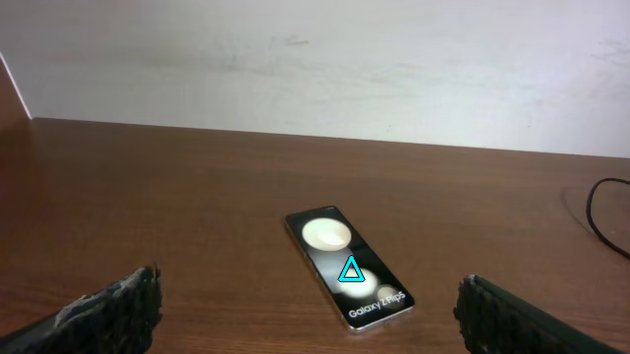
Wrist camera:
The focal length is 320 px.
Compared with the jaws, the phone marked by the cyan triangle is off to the right.
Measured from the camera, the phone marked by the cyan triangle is thirty-three centimetres away.
